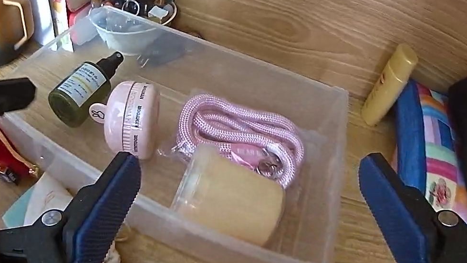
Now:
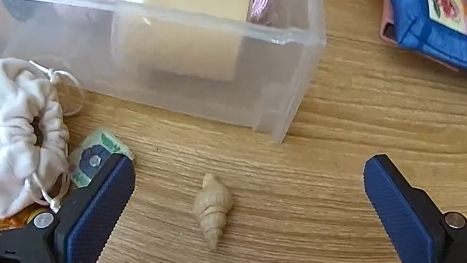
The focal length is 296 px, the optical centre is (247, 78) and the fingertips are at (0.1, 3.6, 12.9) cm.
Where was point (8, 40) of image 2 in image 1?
[55, 157]
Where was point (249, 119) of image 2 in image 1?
out of view
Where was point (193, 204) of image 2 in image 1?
out of view
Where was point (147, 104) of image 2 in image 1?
[184, 251]
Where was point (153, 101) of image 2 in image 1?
[189, 251]
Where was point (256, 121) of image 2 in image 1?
out of view
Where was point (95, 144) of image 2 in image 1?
out of view
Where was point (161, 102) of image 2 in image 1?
[195, 253]
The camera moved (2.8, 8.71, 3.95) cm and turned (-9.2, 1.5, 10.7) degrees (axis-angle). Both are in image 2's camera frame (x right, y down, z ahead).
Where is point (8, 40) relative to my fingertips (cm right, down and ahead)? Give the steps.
In image 1: (55, 157)
Lens distortion: too large to triangulate
Depth ~ 14.5 cm
Right of the camera ~ -15.6 cm
Down from the camera ~ -2.4 cm
Offset = (right, down, depth) - fingertips = (-15.6, -2.4, 14.5) - (0.1, 3.6, 12.9) = (-15.7, -6.0, 1.6) cm
Between the fingers? no
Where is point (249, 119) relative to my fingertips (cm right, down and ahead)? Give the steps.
In image 1: out of view, so can't triangulate
Depth ~ 15.8 cm
Right of the camera = (x - centre x) * depth / focal length = (249 - 247) * 15.8 / 296 = 0.1 cm
Down from the camera = (y - centre y) * depth / focal length = (119 - 78) * 15.8 / 296 = 2.2 cm
Offset = (right, down, depth) - fingertips = (0.1, 2.2, 15.8) - (0.1, 3.6, 12.9) = (0.0, -1.4, 2.9) cm
Between the fingers? no
